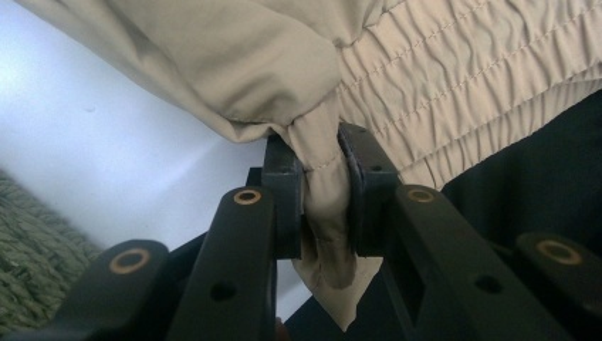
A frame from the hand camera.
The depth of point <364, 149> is 0.09 metres.
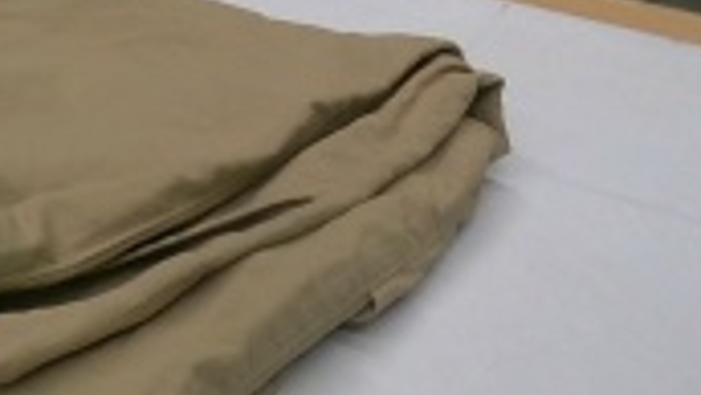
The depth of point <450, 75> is 0.30 metres.
